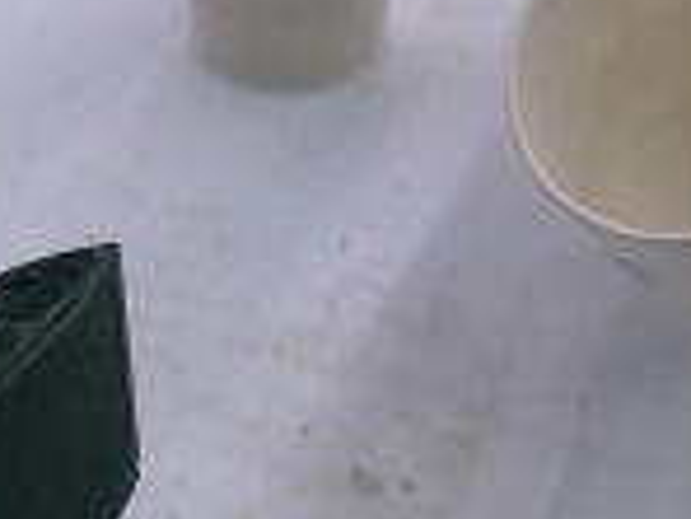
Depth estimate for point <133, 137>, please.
13.2 in
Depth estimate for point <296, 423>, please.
9.9 in
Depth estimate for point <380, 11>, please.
14.1 in
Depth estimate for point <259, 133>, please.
13.3 in
